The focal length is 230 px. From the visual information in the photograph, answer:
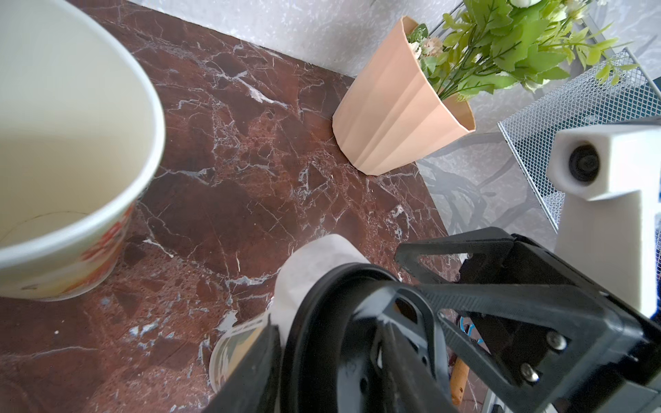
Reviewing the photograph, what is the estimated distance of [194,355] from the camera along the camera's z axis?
0.200 m

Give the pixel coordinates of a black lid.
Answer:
[322, 321]

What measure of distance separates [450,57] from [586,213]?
30.6 centimetres

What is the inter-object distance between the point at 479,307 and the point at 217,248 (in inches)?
9.04

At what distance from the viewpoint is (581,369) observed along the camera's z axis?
0.104m

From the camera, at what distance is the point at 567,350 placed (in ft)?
0.341

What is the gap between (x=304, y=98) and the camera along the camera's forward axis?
0.427 meters

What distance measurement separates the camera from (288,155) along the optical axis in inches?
13.85

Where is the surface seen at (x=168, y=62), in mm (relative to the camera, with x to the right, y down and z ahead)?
(-196, -165, 284)

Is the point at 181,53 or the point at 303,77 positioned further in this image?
the point at 303,77

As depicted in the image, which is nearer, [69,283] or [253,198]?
[69,283]

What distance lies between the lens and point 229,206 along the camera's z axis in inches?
10.47

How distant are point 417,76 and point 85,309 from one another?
390 millimetres

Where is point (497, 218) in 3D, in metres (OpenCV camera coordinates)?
(0.432, 0.030, 0.592)

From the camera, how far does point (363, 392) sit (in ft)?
0.253

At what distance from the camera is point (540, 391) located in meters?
0.111

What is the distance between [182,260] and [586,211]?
30.1 cm

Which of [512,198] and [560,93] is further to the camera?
[512,198]

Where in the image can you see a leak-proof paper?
[315,265]
